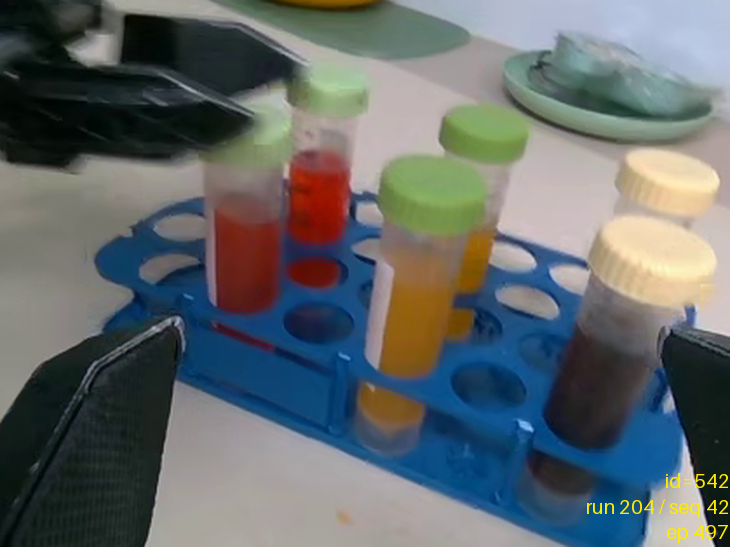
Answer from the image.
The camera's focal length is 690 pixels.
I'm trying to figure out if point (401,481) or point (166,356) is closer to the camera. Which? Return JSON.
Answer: {"estimate": "point (166,356)"}
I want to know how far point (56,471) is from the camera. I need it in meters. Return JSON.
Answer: {"estimate_m": 0.061}
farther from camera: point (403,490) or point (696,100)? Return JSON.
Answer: {"estimate": "point (696,100)"}
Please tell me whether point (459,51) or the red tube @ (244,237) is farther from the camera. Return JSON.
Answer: {"estimate": "point (459,51)"}
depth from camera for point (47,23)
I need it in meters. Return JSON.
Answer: {"estimate_m": 0.229}
